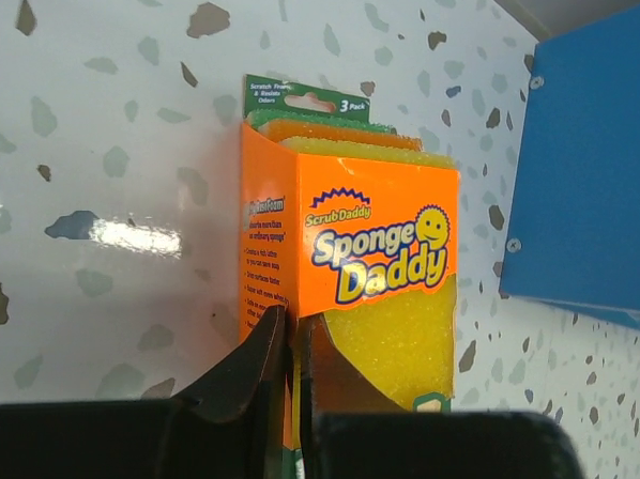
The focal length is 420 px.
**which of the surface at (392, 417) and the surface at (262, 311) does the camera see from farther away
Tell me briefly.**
That's the surface at (262, 311).

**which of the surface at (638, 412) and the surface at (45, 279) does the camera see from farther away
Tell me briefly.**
That's the surface at (638, 412).

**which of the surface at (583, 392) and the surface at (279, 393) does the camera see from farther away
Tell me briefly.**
That's the surface at (583, 392).

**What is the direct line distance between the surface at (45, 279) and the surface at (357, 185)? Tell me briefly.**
Looks like 117 millimeters.

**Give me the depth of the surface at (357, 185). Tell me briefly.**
I'd estimate 134 millimeters.

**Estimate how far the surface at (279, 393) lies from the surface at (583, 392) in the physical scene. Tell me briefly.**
412 millimeters

